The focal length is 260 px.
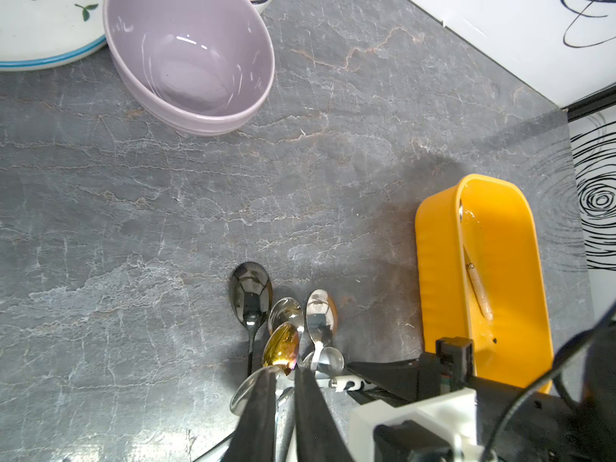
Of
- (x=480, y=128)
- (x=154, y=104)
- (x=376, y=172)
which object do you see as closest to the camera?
(x=154, y=104)

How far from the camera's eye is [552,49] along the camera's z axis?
0.557 metres

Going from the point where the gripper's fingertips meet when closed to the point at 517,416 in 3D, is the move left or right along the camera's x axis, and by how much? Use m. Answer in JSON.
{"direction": "right", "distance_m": 0.139}

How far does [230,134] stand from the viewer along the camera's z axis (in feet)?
0.803

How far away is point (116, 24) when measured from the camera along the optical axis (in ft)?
0.511

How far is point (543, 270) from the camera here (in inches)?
20.23

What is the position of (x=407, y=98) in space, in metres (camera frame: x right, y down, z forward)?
(0.141, -0.178, 0.388)

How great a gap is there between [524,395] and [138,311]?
27.0 centimetres

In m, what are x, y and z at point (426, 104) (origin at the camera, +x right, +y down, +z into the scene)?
(0.176, -0.178, 0.408)

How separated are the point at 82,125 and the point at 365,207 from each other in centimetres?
28.2

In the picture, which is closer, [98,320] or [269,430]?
[269,430]

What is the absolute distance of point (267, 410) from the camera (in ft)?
0.230

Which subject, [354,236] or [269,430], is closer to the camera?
[269,430]

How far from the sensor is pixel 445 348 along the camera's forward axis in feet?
0.649

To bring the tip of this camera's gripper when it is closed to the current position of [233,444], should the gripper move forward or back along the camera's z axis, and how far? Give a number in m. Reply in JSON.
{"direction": "back", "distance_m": 0.036}

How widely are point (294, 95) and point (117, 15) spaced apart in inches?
6.73

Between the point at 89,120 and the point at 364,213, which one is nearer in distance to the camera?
the point at 89,120

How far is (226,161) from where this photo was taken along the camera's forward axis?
239 mm

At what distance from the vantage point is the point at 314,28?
0.318m

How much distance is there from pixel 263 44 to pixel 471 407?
28.8 centimetres

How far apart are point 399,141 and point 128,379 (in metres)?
0.384

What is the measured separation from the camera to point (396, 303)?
1.056 feet

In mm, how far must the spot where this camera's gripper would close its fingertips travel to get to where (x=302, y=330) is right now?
160

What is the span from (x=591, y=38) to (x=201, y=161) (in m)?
0.753

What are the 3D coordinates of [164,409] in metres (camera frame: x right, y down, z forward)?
(-0.111, 0.128, 0.187)

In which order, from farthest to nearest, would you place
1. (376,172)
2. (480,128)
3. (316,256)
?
(480,128)
(376,172)
(316,256)

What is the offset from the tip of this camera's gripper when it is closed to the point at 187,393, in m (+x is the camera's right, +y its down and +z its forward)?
(-0.088, 0.070, 0.102)
